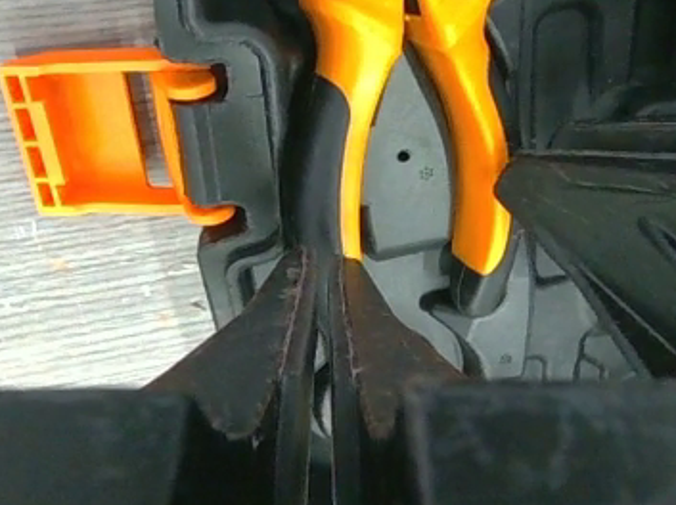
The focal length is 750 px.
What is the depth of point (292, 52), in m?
0.149
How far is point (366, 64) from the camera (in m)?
0.146
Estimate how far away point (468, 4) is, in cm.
15.2
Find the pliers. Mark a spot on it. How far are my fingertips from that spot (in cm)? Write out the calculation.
Where the fingertips would meet: at (318, 266), depth ≈ 14.9 cm
Pliers: at (360, 10), depth ≈ 14.2 cm
Forward = object depth - fingertip depth = 14.2 - 14.9 = -0.7 cm
Right of the fingertips ≈ 0.8 cm
Down from the fingertips ≈ -4.9 cm
Distance = sqrt(forward^2 + right^2 + down^2) = sqrt((-0.7)^2 + 0.8^2 + (-4.9)^2) = 5.0 cm
